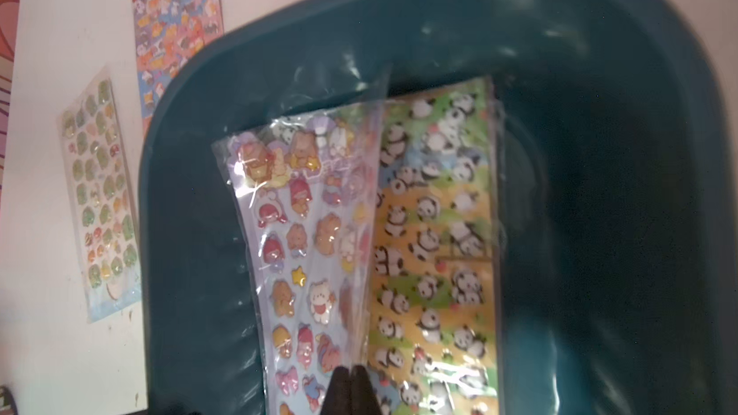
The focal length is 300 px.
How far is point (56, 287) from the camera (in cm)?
31.5
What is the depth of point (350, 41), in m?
0.100
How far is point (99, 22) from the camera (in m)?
0.284
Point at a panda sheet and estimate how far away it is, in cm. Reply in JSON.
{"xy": [432, 336], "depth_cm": 12.0}
